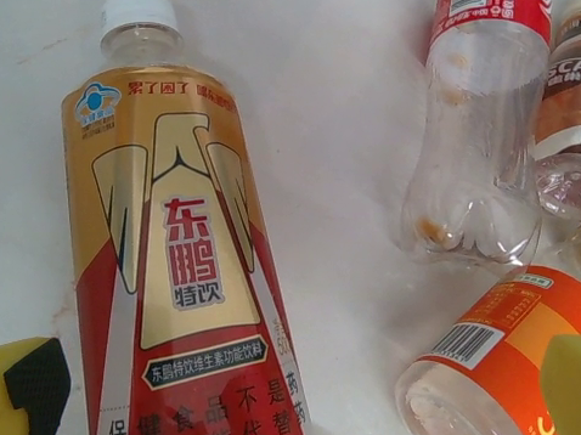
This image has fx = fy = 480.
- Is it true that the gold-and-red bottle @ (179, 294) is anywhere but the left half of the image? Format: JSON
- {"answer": "no"}
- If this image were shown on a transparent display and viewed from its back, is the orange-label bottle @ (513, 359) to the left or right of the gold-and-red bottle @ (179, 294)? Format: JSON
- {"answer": "left"}
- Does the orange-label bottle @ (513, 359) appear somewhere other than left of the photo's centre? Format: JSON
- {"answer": "yes"}
